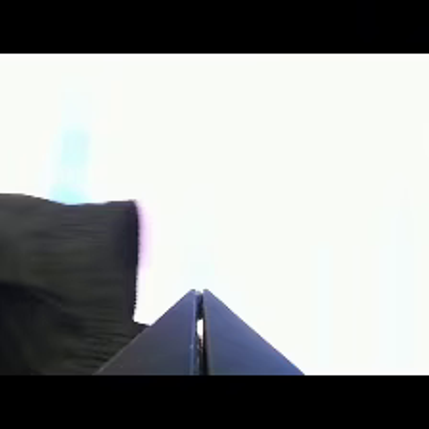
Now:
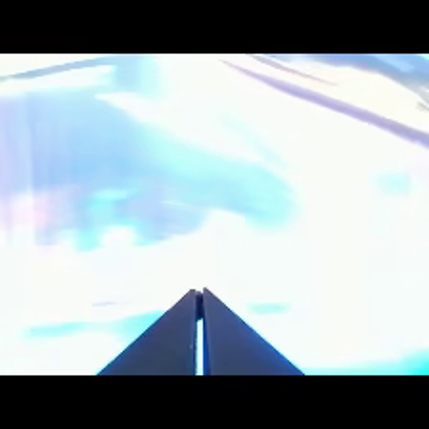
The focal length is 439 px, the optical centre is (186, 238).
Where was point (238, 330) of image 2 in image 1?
on the gripper
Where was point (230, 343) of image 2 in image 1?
on the gripper
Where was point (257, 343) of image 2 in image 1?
on the gripper
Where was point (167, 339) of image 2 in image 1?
on the gripper
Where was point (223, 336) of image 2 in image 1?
on the gripper
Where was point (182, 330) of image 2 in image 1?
on the gripper
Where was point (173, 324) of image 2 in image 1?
on the gripper
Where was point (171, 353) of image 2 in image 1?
on the gripper
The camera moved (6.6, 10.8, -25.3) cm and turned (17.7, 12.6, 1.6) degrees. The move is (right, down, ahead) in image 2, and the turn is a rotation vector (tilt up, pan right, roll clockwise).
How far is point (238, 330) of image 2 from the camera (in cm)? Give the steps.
Match in image 1: it moves with the camera, so can't triangulate
Depth by eye ≈ 12.7 cm
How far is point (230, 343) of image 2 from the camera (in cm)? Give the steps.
Match in image 1: it moves with the camera, so can't triangulate
Depth by eye ≈ 11.8 cm
